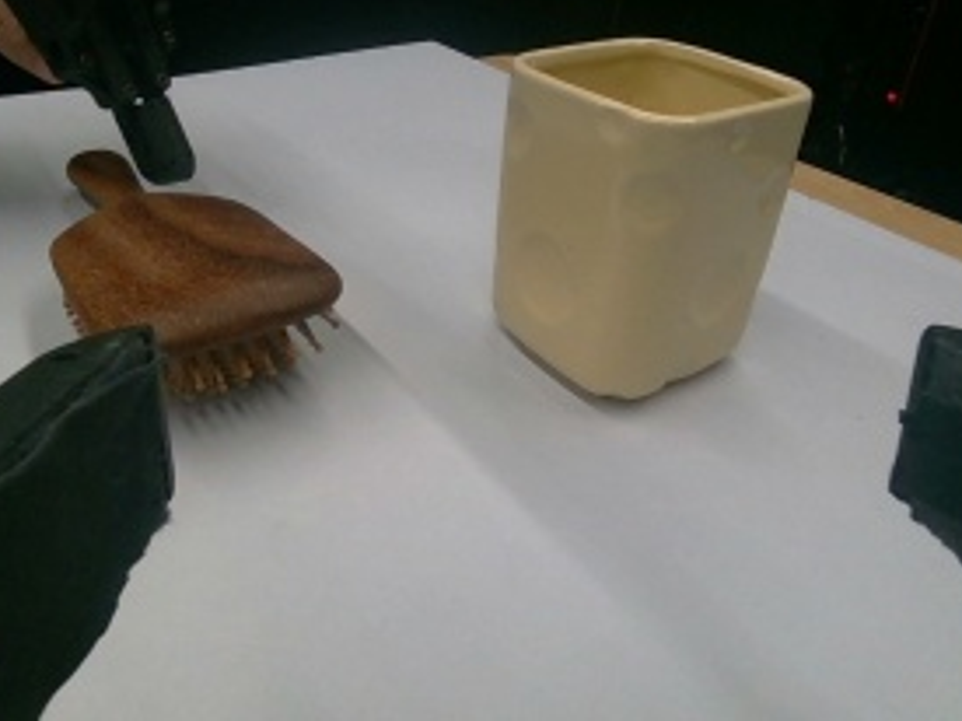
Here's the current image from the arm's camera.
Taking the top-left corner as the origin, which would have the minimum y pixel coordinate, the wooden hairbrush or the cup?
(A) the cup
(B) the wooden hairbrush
A

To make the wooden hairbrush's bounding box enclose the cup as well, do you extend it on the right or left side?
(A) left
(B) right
B

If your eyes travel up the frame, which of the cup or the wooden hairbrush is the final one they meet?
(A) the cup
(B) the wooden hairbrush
A

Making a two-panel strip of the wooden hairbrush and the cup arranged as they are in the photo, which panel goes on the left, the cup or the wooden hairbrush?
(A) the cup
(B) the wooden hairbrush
B

